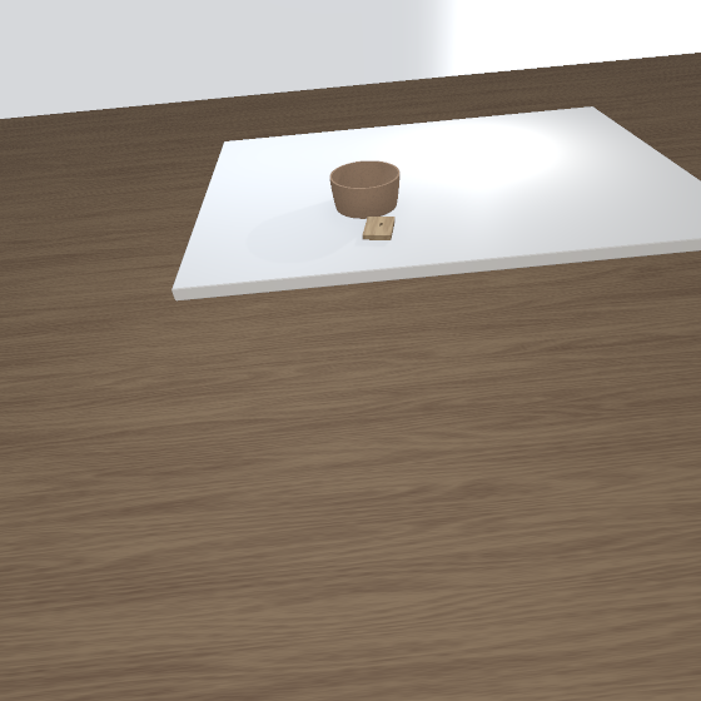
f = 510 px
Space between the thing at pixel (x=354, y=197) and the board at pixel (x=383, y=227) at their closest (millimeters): 11
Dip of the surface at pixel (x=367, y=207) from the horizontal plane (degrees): 83
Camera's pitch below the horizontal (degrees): 41
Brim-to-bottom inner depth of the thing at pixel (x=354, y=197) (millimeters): 72
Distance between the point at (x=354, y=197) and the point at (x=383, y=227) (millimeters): 101
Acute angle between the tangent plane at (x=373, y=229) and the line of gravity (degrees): 88
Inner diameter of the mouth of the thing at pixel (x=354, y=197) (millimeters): 156
